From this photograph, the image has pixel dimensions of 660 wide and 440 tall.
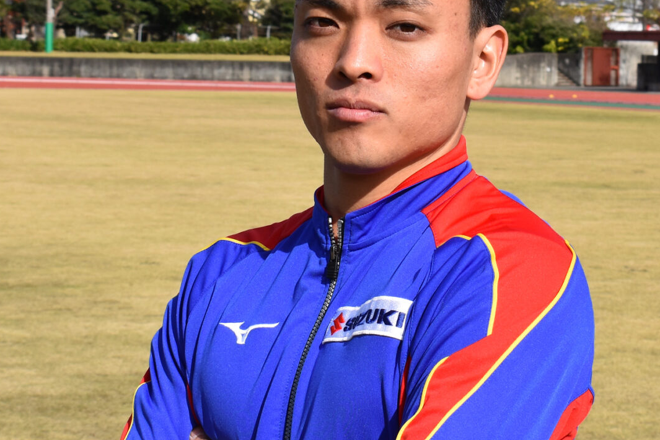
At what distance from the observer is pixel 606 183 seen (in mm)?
15536

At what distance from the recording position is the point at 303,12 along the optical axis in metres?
1.92

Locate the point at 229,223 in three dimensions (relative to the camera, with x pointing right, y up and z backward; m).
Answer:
(-0.86, -0.03, -11.65)

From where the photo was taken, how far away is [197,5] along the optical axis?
76098mm

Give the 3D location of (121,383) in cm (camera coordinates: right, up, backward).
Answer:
(-97, -76, -638)

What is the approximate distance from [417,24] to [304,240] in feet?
1.29

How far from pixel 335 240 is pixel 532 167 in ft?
51.4

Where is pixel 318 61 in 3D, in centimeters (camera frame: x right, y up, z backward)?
(-2, 22, -188)

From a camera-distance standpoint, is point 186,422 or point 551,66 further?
point 551,66

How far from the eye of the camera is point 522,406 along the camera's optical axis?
68.6 inches

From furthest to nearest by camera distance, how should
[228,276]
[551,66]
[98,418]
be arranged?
[551,66] > [98,418] > [228,276]

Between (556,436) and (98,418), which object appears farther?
(98,418)

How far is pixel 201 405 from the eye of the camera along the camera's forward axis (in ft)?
6.56

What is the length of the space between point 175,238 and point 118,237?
45 centimetres

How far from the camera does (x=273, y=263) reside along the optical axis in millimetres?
2053

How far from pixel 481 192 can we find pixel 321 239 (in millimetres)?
253

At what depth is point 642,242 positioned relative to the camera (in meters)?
10.8

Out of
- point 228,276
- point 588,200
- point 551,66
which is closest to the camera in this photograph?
point 228,276

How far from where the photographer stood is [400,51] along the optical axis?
1853 millimetres

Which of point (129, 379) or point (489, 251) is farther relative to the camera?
point (129, 379)

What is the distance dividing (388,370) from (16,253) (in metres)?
8.61

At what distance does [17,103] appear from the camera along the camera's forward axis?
3256cm

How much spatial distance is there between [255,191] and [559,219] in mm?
3558
